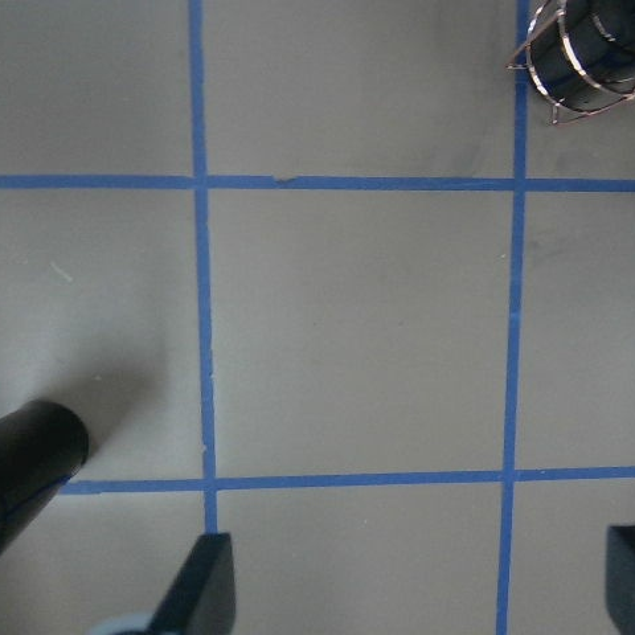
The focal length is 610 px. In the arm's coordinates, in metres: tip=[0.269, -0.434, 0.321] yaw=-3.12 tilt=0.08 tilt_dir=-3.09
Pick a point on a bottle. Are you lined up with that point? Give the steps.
Bottle: pixel (3, 472)
Going straight down, the gripper lands at: (354, 354)
Error right in the image ≈ -0.214 m
Error up in the image ≈ -0.047 m
Image right, in the arm's axes = (cos(yaw), sin(yaw)) = (cos(-3.12), sin(-3.12)) = (-1.000, -0.022)
Image up, in the arm's axes = (-sin(yaw), cos(yaw)) = (0.022, -1.000)
Move = error right * image right + error up * image up = -0.214 * (-1.000, -0.022) + (-0.047) * (0.022, -1.000) = (0.213, 0.052) m
Target = tip + move = (0.269, -0.434) + (0.213, 0.052) = (0.482, -0.382) m
Distance to move = sqrt(0.213^2 + 0.052^2) = 0.219 m
Lined up (within 0.02 m)? 0.219 >= 0.02, so no
